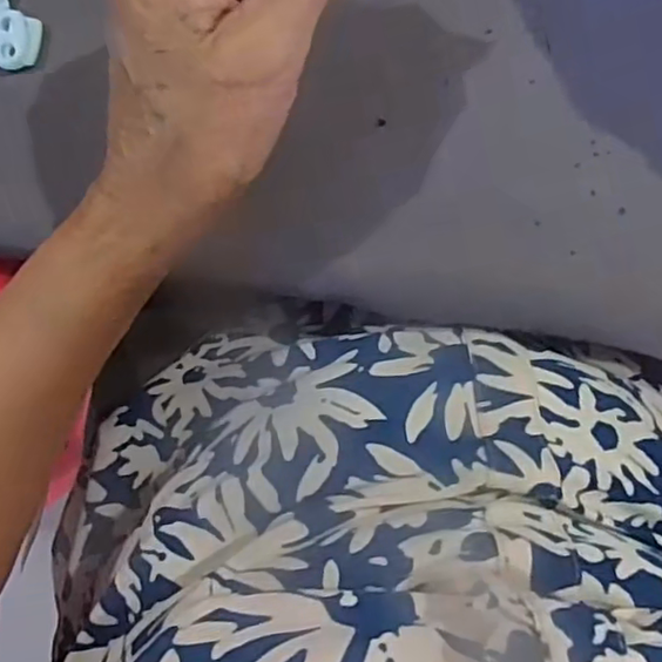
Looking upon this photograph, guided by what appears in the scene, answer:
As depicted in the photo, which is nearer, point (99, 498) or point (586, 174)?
point (586, 174)

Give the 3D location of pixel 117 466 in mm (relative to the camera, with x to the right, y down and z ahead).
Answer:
(-95, 60, 310)

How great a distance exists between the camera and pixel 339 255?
0.868 ft

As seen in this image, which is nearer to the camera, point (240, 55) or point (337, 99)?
point (240, 55)

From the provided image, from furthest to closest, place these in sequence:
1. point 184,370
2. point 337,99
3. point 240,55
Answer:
point 184,370 > point 337,99 > point 240,55

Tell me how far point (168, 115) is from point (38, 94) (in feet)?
0.309

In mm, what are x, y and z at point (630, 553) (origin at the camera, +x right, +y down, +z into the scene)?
(93, 69, 230)

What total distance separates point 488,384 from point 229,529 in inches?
4.31

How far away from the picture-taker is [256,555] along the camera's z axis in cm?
23.8

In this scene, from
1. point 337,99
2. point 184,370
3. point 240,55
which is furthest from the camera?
point 184,370

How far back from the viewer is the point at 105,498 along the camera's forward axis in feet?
1.021

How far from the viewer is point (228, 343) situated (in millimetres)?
311

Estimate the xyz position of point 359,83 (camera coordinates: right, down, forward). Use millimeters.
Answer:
(11, -94, 262)

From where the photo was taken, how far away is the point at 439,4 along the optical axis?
0.264 meters

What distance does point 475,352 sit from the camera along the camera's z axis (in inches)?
10.76

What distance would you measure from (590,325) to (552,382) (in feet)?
0.094

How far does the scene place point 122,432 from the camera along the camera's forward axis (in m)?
0.309

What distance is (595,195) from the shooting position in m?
0.271

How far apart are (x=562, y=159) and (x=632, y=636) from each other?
0.166 metres

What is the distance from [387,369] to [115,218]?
11.8 centimetres

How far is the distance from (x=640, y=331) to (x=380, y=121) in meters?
0.130

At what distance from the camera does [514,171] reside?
0.884 feet

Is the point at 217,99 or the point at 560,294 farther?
the point at 560,294
